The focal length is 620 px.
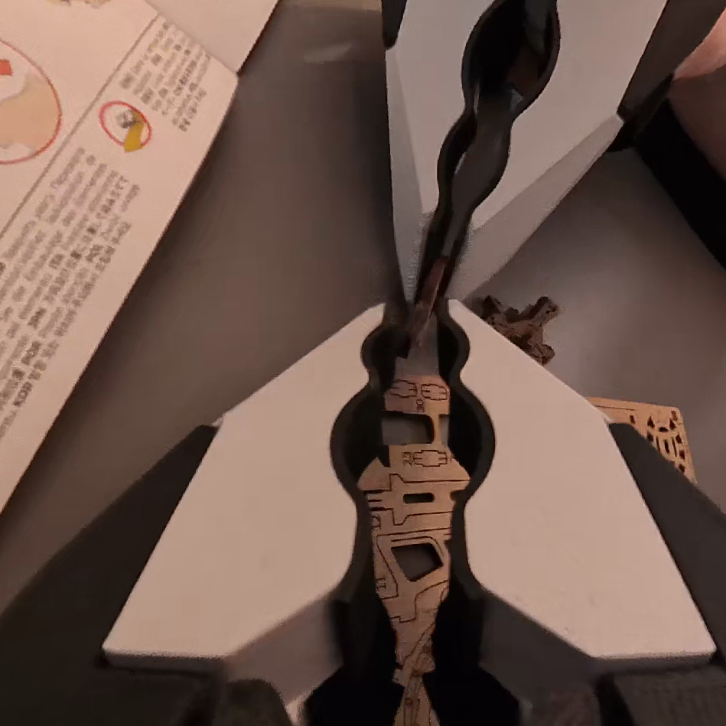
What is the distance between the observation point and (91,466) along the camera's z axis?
4.51 inches

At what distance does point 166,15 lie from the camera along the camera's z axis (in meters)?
0.15

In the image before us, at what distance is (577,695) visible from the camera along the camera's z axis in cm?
5.8

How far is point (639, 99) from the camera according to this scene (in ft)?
0.46

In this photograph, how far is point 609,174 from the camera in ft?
0.93

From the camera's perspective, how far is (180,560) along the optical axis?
77mm

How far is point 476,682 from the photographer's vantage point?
5.86 inches

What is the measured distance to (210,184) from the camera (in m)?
0.14

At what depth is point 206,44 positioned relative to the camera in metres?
0.15
